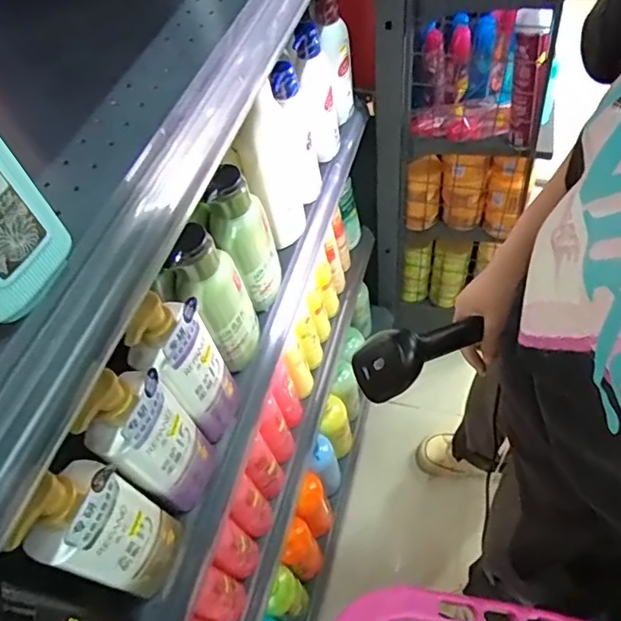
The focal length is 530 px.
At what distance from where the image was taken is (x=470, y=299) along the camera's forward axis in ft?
1.839

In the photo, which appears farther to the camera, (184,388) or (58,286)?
(184,388)

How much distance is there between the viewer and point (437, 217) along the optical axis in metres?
1.182

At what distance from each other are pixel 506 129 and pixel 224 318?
0.688m

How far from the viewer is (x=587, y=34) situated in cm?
37.2

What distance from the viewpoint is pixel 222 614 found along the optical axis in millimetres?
756

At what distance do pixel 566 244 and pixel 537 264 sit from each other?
4.8cm

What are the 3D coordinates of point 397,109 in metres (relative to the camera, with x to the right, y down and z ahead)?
(0.162, -0.372, 0.970)

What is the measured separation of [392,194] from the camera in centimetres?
111.3

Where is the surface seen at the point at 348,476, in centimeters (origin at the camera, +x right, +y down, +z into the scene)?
(8.9, 38.4, 125.3)

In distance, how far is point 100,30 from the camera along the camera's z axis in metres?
0.699

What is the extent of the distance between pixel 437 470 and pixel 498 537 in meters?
0.578

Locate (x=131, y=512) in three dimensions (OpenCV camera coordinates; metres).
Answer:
(-0.146, 0.165, 0.449)

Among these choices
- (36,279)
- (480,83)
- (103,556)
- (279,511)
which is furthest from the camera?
(480,83)

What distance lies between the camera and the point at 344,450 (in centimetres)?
119.3

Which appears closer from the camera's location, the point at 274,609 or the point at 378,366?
the point at 378,366

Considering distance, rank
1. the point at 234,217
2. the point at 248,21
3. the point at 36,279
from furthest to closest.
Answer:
the point at 234,217, the point at 248,21, the point at 36,279

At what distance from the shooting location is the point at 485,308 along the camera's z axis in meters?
0.542

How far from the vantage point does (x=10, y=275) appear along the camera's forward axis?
0.930 feet

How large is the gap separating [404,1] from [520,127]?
0.300 metres

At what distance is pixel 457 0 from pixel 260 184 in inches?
19.48

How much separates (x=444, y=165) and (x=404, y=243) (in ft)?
0.790

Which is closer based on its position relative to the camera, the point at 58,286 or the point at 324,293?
the point at 58,286
